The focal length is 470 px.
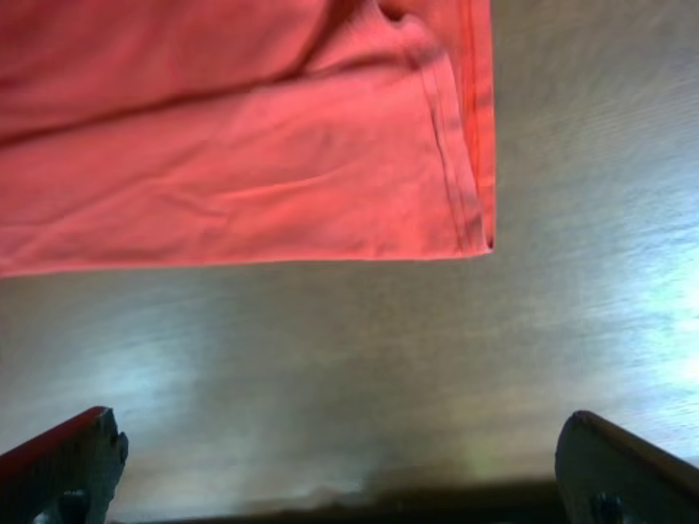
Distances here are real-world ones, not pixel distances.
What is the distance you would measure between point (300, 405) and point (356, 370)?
0.054 meters

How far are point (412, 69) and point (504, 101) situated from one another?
0.049 metres

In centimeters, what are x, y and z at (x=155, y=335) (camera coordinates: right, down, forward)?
(-14.3, 5.4, 34.3)

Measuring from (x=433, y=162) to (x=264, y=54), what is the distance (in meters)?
0.106

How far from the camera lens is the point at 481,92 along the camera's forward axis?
239 millimetres

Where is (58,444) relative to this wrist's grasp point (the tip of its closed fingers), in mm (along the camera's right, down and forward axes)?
(-44, -5, -21)

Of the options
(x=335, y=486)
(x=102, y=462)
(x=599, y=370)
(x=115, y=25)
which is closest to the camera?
(x=102, y=462)

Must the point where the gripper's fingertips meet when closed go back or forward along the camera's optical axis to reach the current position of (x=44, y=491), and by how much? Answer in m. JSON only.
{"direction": "back", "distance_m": 0.025}

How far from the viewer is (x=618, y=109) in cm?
23.1

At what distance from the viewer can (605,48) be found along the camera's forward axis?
0.222 meters

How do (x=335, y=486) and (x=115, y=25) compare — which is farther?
(x=335, y=486)

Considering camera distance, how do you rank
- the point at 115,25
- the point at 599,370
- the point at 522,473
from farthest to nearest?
the point at 522,473 > the point at 599,370 > the point at 115,25

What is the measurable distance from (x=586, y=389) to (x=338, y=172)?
200 mm

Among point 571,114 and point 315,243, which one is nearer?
point 571,114

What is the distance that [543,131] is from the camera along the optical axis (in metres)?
0.241

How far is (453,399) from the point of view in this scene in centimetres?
31.3

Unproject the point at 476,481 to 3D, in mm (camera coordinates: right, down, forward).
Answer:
(90, 155, 335)

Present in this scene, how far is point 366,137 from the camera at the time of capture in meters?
0.259

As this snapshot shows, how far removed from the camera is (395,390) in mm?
319

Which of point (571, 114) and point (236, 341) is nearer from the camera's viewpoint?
point (571, 114)

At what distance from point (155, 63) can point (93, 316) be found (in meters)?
0.195

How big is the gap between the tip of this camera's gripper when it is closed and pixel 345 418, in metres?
0.254

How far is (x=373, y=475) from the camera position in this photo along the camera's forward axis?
1.153 feet

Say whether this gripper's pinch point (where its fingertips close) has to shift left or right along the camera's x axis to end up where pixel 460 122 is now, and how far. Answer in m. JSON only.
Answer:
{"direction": "right", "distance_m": 0.060}

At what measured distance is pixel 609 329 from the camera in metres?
0.274

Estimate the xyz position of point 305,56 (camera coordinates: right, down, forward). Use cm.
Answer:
(-2.3, -10.7, 24.5)

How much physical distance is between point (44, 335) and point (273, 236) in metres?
0.220
